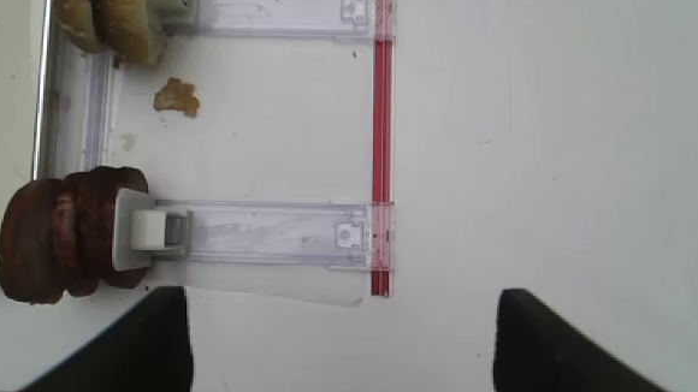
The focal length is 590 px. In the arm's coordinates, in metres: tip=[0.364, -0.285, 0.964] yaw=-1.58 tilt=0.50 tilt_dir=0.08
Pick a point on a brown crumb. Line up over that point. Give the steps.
Brown crumb: at (177, 96)
Where the gripper would land: (357, 274)
Offset right in the picture ≈ -0.105 m
Offset up in the picture ≈ 0.101 m
Picture right, in the arm's axes = (cos(yaw), sin(yaw)) = (cos(-1.58), sin(-1.58)) = (-0.009, -1.000)
Picture up, in the arm's axes = (-sin(yaw), cos(yaw)) = (1.000, -0.009)
Move = offset right × picture right + offset up × picture up = -0.105 × (-0.009, -1.000) + 0.101 × (1.000, -0.009) = (0.102, 0.104) m
Goal = tip + move = (0.364, -0.285) + (0.102, 0.104) = (0.466, -0.181) m
Distance to move = √(0.102² + 0.104²) = 0.146 m
Lined up before the move (within 0.02 m)? 0.146 ≥ 0.02, so no
